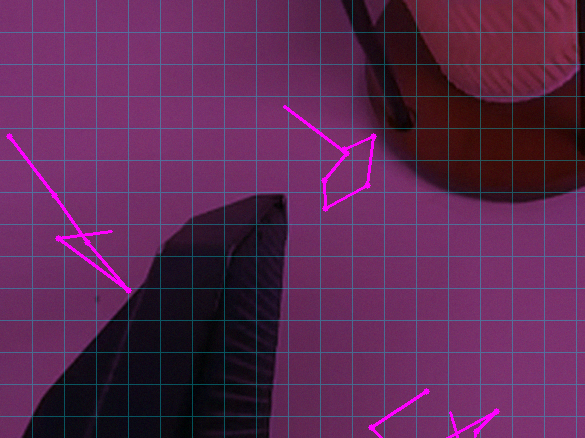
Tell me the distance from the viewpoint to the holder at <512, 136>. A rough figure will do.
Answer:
Depth: 273 millimeters.
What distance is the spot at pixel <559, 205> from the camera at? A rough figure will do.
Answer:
Maybe 274 millimeters.
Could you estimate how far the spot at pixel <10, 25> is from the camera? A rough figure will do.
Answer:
Close to 372 millimeters.
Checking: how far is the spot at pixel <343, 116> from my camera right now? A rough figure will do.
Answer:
It's roughly 305 millimeters from the lens.
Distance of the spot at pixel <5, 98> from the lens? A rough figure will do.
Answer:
Its depth is about 360 millimeters.
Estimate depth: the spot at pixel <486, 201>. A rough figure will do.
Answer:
280 millimeters from the camera.
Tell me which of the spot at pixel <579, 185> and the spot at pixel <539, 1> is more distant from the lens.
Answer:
The spot at pixel <579, 185> lies farther out.
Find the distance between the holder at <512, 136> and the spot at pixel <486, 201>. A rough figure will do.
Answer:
I'd say 23 millimeters.
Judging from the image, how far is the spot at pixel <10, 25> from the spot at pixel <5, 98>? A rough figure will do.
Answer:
Best guess: 35 millimeters.
